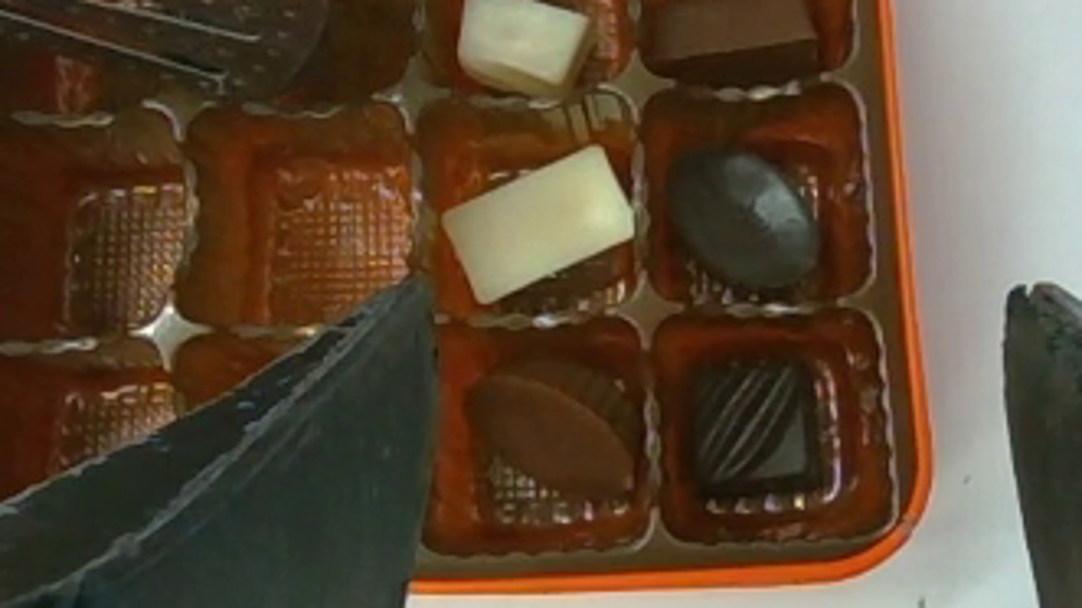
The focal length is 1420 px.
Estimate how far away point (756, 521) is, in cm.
28.3
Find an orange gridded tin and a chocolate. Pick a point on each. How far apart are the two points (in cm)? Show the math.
Orange gridded tin: at (135, 230), depth ≈ 28.7 cm
Chocolate: at (743, 220), depth ≈ 28.7 cm
Offset in the image plane ≈ 12.4 cm
Depth offset = 28.7 - 28.7 = 0.0 cm
Straight-line distance = sqrt(offset in the image plane^2 + depth offset^2) = sqrt(12.4^2 + 0.0^2) = 12.4 cm
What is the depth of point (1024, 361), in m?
0.139
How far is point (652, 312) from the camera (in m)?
0.262
